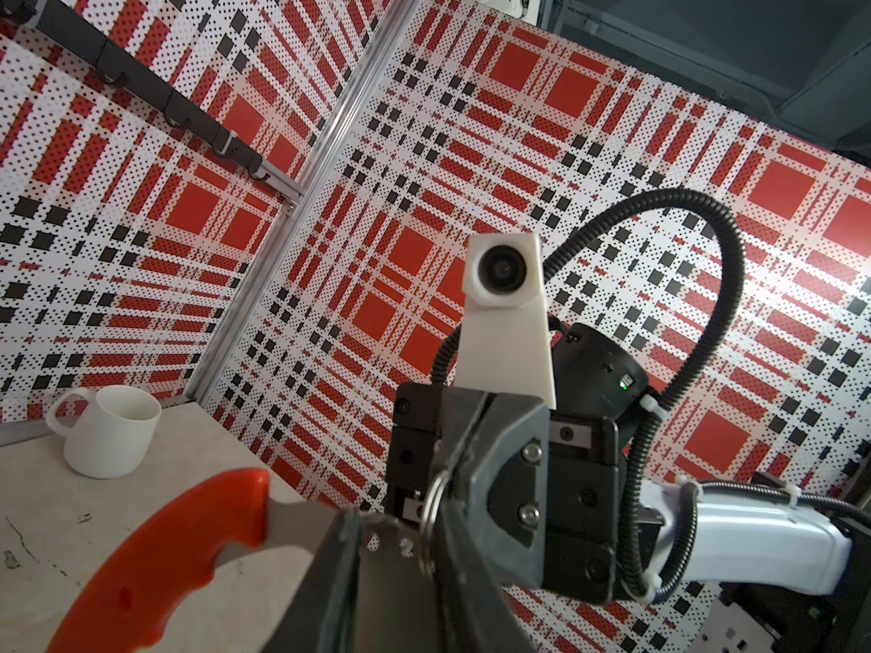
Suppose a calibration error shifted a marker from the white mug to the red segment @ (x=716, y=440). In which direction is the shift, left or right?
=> right
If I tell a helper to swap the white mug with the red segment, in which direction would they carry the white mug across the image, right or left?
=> right
